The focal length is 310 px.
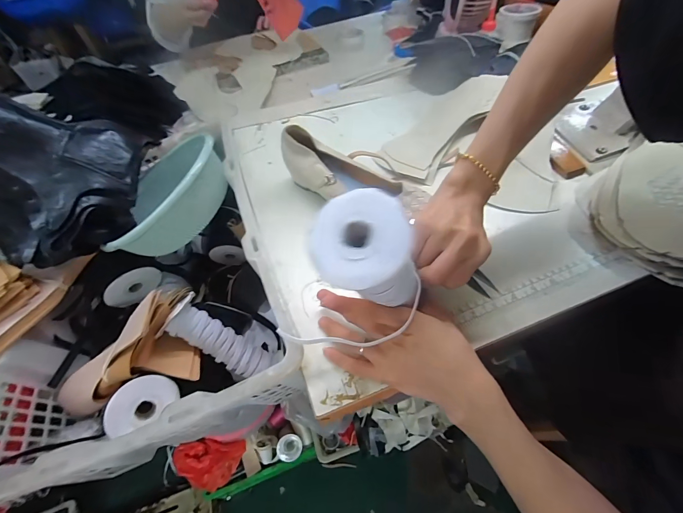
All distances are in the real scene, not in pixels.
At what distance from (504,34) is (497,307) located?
80.8cm

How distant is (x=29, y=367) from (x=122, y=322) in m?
0.110

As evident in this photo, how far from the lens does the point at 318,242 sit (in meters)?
0.201

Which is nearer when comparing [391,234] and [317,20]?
[391,234]

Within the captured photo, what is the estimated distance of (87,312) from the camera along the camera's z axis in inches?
17.65

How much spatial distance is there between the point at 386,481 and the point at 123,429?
799 mm

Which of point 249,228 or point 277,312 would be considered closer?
point 277,312

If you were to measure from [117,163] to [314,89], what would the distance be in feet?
1.892

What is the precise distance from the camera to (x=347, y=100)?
598 mm

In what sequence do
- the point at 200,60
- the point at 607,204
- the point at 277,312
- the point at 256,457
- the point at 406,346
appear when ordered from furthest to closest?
the point at 200,60 → the point at 256,457 → the point at 607,204 → the point at 277,312 → the point at 406,346

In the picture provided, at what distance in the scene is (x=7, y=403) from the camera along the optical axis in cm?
33.8

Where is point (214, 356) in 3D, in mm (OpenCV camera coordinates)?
(-157, 124, 384)

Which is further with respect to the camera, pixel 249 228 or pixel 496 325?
pixel 249 228

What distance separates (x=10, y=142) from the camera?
1.177 ft

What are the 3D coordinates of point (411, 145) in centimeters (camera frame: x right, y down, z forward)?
(11.7, -18.4, 51.5)

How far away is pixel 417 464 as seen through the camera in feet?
2.850

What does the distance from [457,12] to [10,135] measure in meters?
0.989

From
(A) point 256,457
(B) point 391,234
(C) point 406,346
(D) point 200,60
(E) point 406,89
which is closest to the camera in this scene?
(B) point 391,234

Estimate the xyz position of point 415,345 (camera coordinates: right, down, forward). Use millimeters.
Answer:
(63, 76, 264)

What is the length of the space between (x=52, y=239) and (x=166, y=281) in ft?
0.541

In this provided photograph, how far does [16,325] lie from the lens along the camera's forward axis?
0.358 m

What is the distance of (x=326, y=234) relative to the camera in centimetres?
20.1

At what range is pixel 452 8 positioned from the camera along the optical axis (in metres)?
0.830
